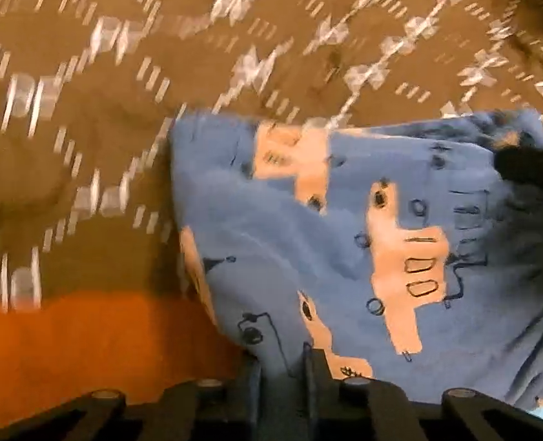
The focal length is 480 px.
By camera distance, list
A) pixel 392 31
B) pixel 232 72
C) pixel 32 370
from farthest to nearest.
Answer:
pixel 392 31
pixel 232 72
pixel 32 370

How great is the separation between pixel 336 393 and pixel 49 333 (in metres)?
0.15

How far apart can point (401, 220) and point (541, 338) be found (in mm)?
92

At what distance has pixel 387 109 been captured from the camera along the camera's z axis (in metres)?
0.33

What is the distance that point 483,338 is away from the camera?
0.645ft

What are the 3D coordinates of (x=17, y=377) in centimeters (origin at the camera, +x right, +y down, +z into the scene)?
(-11.1, 6.7, 17.9)

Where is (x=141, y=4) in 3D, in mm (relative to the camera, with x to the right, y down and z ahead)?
(-97, -162, 323)

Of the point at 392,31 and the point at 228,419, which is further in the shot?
the point at 392,31

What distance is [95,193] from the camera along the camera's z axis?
0.824 ft

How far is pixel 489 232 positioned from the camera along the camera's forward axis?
22.3 cm

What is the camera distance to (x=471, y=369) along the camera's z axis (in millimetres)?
187

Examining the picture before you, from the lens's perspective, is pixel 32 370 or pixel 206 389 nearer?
pixel 206 389

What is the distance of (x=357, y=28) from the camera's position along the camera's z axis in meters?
0.42

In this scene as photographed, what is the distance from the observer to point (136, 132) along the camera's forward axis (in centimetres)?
27.2

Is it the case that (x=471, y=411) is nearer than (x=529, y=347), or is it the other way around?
(x=471, y=411)

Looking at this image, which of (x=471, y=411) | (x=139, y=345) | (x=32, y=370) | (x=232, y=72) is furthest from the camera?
(x=232, y=72)

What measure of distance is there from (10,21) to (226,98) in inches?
5.90

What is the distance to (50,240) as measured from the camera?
226 mm

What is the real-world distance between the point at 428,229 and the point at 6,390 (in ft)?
0.69

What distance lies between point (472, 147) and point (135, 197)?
0.609ft

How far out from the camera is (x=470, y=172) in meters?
0.23

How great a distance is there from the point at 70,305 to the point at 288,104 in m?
0.20

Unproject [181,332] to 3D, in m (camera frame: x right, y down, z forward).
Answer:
(-0.042, 0.052, 0.217)
